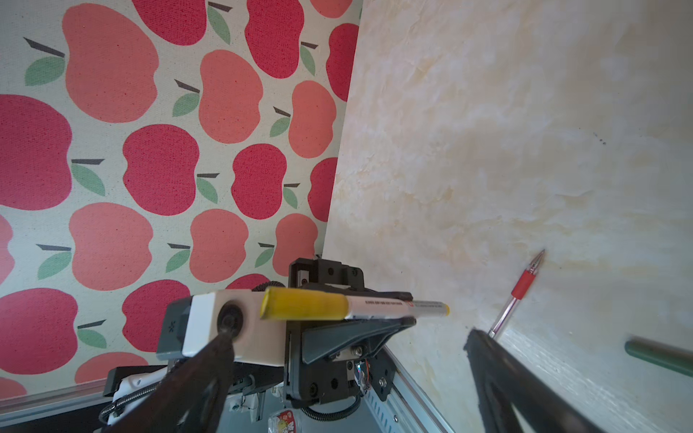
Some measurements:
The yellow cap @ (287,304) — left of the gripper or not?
Yes
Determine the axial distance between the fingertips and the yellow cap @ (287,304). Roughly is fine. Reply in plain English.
Estimated 5 mm.
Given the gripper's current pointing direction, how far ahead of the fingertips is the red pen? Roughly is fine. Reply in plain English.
I'd say 125 mm.
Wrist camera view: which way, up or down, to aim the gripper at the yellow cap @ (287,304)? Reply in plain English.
The gripper should go up.
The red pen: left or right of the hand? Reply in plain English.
The answer is right.
